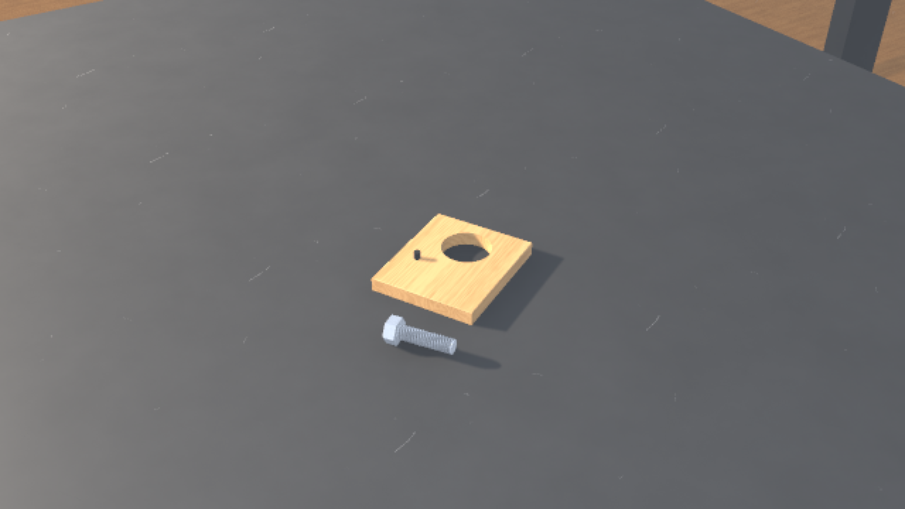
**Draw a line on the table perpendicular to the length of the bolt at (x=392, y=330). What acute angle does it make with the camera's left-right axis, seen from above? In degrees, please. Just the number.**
68

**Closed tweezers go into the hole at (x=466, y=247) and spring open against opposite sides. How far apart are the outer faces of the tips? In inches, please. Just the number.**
1.6

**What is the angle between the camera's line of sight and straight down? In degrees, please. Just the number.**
54

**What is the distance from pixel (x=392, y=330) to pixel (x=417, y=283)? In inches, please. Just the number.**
2.5

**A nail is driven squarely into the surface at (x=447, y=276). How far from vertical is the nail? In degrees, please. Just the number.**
0

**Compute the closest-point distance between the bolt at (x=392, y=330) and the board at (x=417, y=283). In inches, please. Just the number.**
1.2

